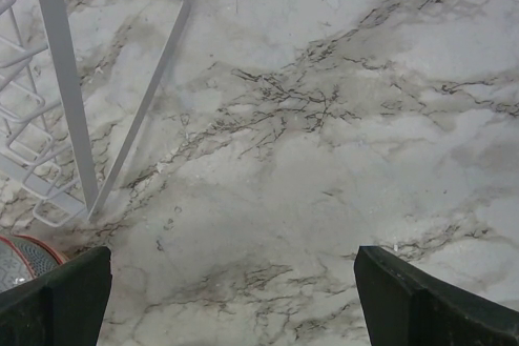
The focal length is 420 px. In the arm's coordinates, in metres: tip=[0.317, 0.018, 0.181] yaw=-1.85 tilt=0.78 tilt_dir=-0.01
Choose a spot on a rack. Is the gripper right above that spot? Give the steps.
Rack: pixel (15, 138)
Where the gripper would land: (295, 197)
Error right in the image ≈ -0.240 m
Error up in the image ≈ 0.047 m
Image right, in the arm's axes = (cos(yaw), sin(yaw)) = (cos(-1.85), sin(-1.85)) = (-0.276, -0.961)
Image up, in the arm's axes = (-sin(yaw), cos(yaw)) = (0.961, -0.276)
Move = error right × image right + error up × image up = -0.240 × (-0.276, -0.961) + 0.047 × (0.961, -0.276) = (0.111, 0.218) m
Target = tip + move = (0.317, 0.018) + (0.111, 0.218) = (0.428, 0.236) m
Distance to move = √(0.111² + 0.218²) = 0.245 m
Lined up (within 0.02 m)? 0.245 ≥ 0.02, so no
